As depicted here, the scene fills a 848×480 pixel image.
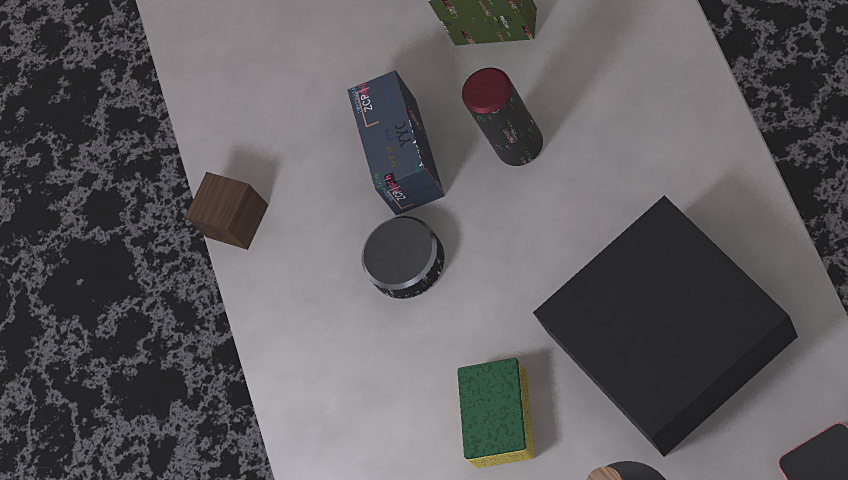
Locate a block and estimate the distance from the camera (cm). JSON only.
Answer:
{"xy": [227, 210], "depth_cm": 211.4}

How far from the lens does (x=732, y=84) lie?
204.4 centimetres

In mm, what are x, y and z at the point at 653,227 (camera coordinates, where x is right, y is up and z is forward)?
(231, 13, 1940)

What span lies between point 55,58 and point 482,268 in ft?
4.304

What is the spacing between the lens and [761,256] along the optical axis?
1956 millimetres

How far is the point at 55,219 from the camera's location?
9.866ft

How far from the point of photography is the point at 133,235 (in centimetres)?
294.8

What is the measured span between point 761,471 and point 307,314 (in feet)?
1.731

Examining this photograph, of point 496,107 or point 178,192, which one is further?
point 178,192

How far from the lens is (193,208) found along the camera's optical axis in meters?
2.129

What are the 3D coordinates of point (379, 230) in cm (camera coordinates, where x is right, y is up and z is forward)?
(-4.8, 1.0, 206.9)

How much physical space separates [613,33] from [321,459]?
0.562 m

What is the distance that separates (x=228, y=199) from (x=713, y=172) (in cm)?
52.8

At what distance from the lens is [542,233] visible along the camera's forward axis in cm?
204.5

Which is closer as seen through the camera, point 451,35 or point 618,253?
point 618,253

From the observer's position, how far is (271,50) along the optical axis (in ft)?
7.393

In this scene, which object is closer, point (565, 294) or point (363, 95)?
point (565, 294)

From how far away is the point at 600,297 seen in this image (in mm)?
1928

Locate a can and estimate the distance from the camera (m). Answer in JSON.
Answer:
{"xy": [502, 116], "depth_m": 1.986}
